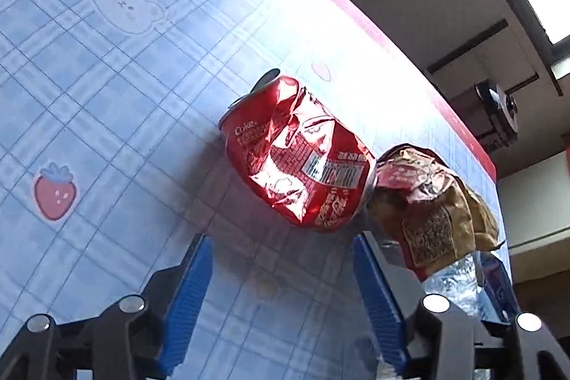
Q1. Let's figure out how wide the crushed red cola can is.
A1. 9.6cm or so.

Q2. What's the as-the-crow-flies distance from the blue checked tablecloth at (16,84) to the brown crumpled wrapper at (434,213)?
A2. It's about 28.6cm.

